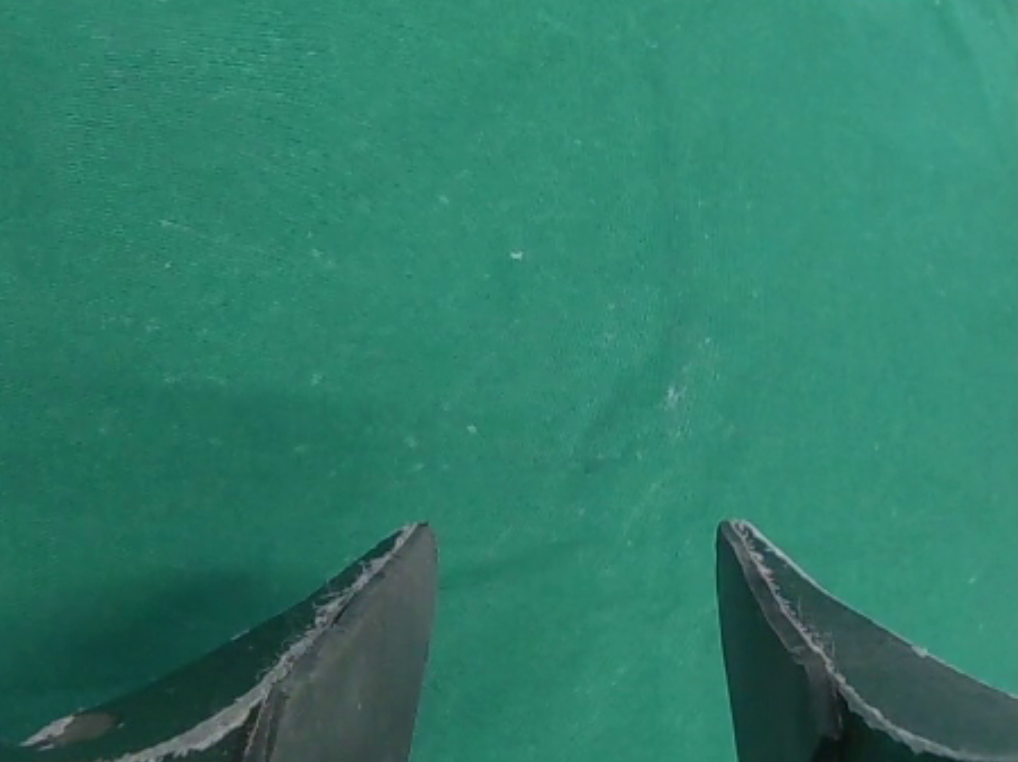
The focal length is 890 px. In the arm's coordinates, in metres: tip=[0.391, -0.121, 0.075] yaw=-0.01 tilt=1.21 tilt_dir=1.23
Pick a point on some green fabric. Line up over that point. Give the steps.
Green fabric: pixel (549, 200)
Going straight down, the gripper lands at: (399, 553)
Offset right in the image ≈ 0.038 m
Offset up in the image ≈ 0.095 m
Image right, in the arm's axes = (cos(yaw), sin(yaw)) = (cos(-0.01), sin(-0.01)) = (1.000, -0.010)
Image up, in the arm's axes = (-sin(yaw), cos(yaw)) = (0.010, 1.000)
Move = offset right · image right + offset up · image up = 0.038 · (1.000, -0.010) + 0.095 · (0.010, 1.000) = (0.039, 0.095) m
New position = tip + move = (0.391, -0.121) + (0.039, 0.095) = (0.430, -0.026) m
Length of the move = √(0.039² + 0.095²) = 0.103 m
Already lined up (within 0.02 m)? 0.103 ≥ 0.02, so no
